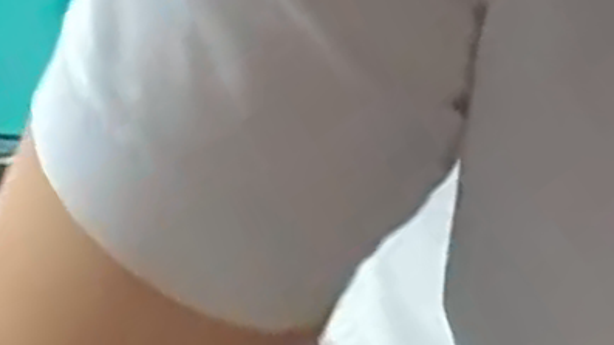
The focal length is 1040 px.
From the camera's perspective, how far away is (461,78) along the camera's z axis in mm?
212

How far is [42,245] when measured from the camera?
230 millimetres

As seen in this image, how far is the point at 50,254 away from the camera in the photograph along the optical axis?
0.753ft

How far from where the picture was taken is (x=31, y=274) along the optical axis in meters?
0.229

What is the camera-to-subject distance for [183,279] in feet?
0.682

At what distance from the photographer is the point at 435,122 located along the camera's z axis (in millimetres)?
215

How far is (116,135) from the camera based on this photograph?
0.667 ft

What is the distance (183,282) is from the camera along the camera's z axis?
208 mm

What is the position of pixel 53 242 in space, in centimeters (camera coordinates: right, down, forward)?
(-5.7, 1.6, 23.0)

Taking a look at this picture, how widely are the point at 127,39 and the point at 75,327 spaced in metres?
0.067

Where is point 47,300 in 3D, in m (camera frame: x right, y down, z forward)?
(-0.058, 0.029, 0.227)

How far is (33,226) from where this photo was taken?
232 millimetres

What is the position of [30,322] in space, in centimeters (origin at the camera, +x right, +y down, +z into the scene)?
(-6.1, 3.3, 22.5)
